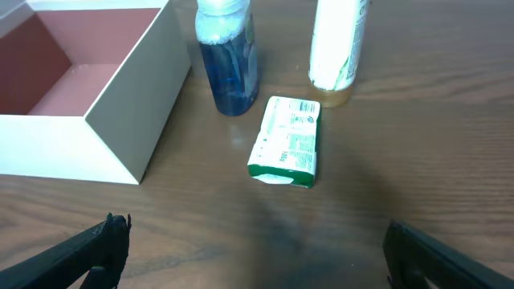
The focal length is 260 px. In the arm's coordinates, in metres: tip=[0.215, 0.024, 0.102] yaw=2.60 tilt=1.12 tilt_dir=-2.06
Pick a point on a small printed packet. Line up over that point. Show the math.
Small printed packet: at (287, 140)
Going straight down, the gripper lands: below the image
Error right in the image: about 0.018 m
Error up in the image: about 0.114 m
Image right, in the arm's axes = (cos(yaw), sin(yaw)) = (cos(2.60), sin(2.60)) = (-0.857, 0.516)
Image up, in the arm's axes = (-sin(yaw), cos(yaw)) = (-0.516, -0.857)
Move = error right * image right + error up * image up = 0.018 * (-0.857, 0.516) + 0.114 * (-0.516, -0.857) = (-0.074, -0.088) m
Target = tip + move = (0.215, 0.024) + (-0.074, -0.088) = (0.141, -0.064) m
Length of the move = sqrt((-0.074)^2 + (-0.088)^2) = 0.115 m
Lined up to begin with (within 0.02 m)? 0.115 >= 0.02, so no
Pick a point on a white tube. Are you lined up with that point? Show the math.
White tube: at (337, 40)
Going straight down, the gripper lands: below the image
Error right in the image: about 0.068 m
Error up in the image: about 0.182 m
Image right, in the arm's axes = (cos(yaw), sin(yaw)) = (cos(2.60), sin(2.60)) = (-0.857, 0.516)
Image up, in the arm's axes = (-sin(yaw), cos(yaw)) = (-0.516, -0.857)
Move = error right * image right + error up * image up = 0.068 * (-0.857, 0.516) + 0.182 * (-0.516, -0.857) = (-0.152, -0.121) m
Target = tip + move = (0.215, 0.024) + (-0.152, -0.121) = (0.063, -0.097) m
Length of the move = sqrt((-0.152)^2 + (-0.121)^2) = 0.194 m
Lined up (within 0.02 m)? 0.194 >= 0.02, so no
